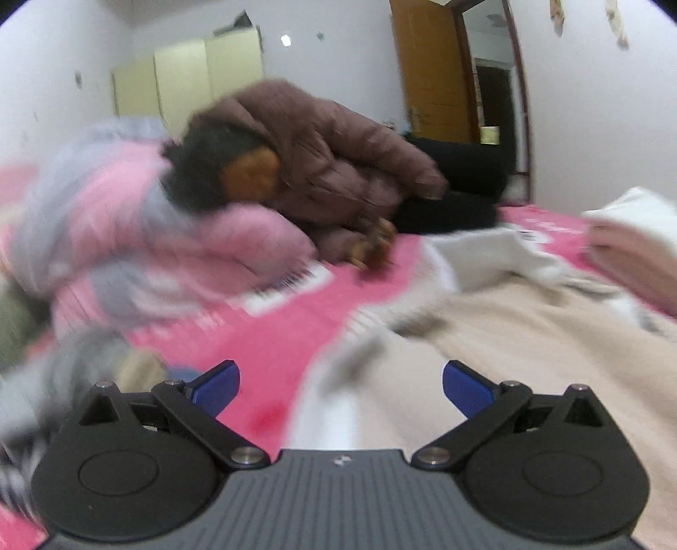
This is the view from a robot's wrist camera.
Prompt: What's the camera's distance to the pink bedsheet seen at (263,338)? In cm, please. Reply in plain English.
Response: In camera coordinates, the pink bedsheet seen at (263,338) has a depth of 50.1 centimeters.

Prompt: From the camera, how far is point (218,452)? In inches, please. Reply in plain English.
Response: The range from the camera to point (218,452) is 2.4 inches.

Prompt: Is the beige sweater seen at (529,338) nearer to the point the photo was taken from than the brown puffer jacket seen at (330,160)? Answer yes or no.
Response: yes

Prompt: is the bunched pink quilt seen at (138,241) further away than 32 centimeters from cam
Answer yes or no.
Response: yes

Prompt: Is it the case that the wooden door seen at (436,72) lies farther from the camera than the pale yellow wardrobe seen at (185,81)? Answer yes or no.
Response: yes

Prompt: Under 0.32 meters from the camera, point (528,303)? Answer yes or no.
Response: no

